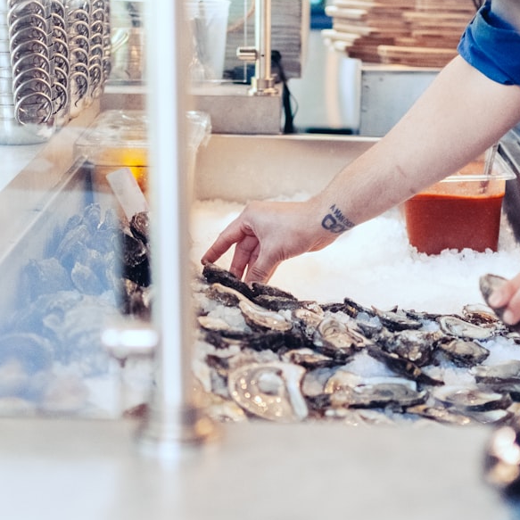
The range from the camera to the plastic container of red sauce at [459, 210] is 1.375 m.
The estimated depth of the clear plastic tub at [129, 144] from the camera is 1.330 m.
